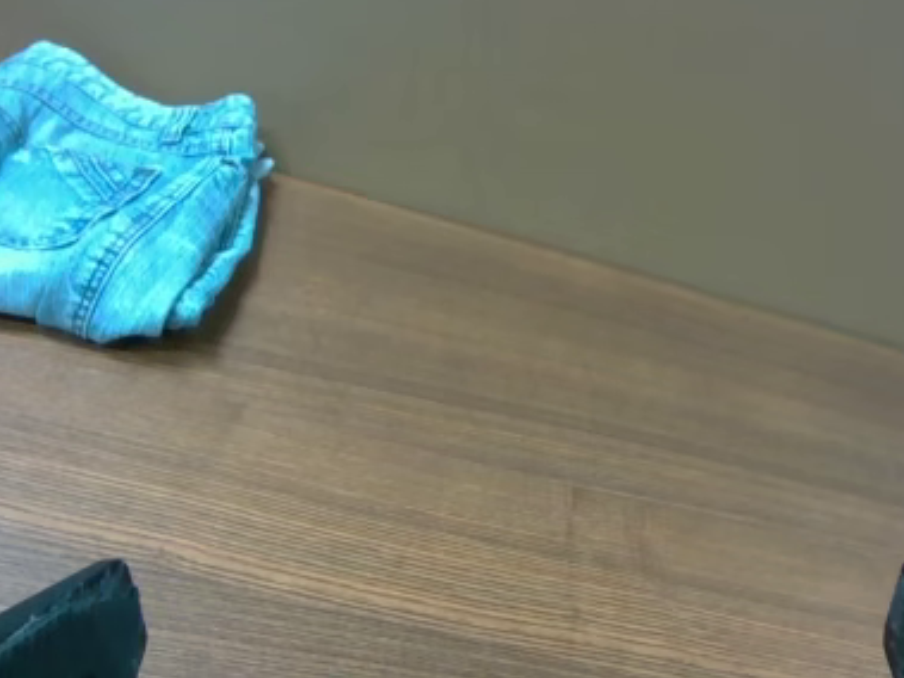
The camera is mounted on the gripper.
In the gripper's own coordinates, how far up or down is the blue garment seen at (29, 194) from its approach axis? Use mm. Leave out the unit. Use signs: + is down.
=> 48
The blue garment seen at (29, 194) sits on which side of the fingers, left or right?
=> left
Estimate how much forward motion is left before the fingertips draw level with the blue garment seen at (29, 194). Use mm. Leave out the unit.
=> 337
